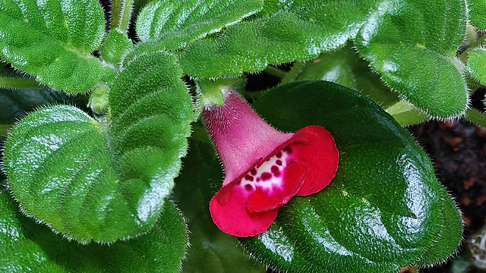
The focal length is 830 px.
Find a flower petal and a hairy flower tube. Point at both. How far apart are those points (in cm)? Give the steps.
Flower petal: at (315, 157), depth ≈ 17.5 cm
Hairy flower tube: at (263, 166), depth ≈ 17.6 cm
Gap across the image ≈ 1.1 cm
Depth gap = 17.6 - 17.5 = 0.1 cm
Straight-line distance = sqrt(gap across the image^2 + depth gap^2) = sqrt(1.1^2 + 0.1^2) = 1.1 cm
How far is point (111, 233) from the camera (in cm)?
14.6
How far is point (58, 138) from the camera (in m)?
0.163
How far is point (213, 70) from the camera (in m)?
0.157
